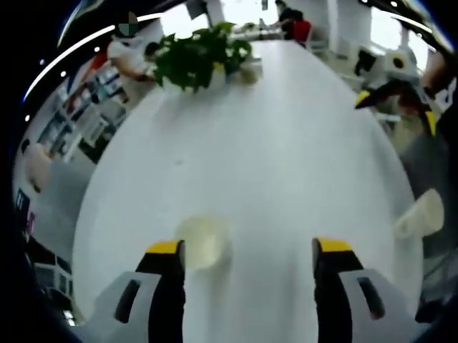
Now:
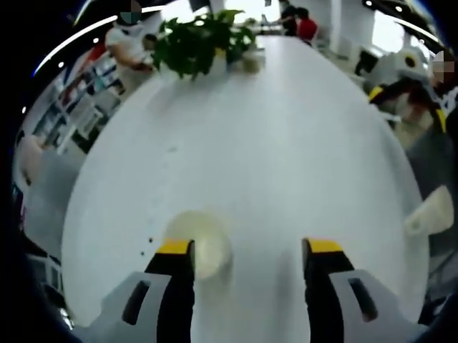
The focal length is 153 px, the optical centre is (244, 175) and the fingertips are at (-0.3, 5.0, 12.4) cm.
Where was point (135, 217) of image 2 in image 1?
[144, 222]
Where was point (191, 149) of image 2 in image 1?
[195, 160]
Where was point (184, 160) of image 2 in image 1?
[189, 168]
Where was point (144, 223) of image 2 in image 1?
[152, 227]
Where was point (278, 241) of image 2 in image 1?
[279, 242]
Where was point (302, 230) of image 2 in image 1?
[302, 231]
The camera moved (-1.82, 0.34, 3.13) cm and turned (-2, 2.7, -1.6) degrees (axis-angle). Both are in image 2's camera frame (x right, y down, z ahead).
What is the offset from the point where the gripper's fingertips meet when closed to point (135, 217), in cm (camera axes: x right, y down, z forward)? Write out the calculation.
Match in image 1: (144, 222)
Lens distortion: too large to triangulate
Estimated depth ≈ 24.1 cm
Right of the camera ≈ -22.1 cm
Down from the camera ≈ 8.4 cm
From the fingertips = (right, down, depth) − fingertips = (-22.1, 8.4, 24.1) − (-0.3, 5.0, 12.4) = (-21.8, 3.4, 11.7) cm
Between the fingers? no
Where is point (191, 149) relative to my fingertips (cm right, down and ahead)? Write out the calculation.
Match in image 1: (195, 160)
Lens distortion: small
Corrected for the turn = (195, 160) rotated by (2, -2.7, 1.6) degrees = (187, 153)
Shift in x = 187 − 191 = -4 px, too small to triangulate
Estimated depth ≈ 30.8 cm
Right of the camera ≈ -11.4 cm
Down from the camera ≈ -5.6 cm
From the fingertips = (right, down, depth) − fingertips = (-11.4, -5.6, 30.8) − (-0.3, 5.0, 12.4) = (-11.1, -10.6, 18.4) cm
Between the fingers? no
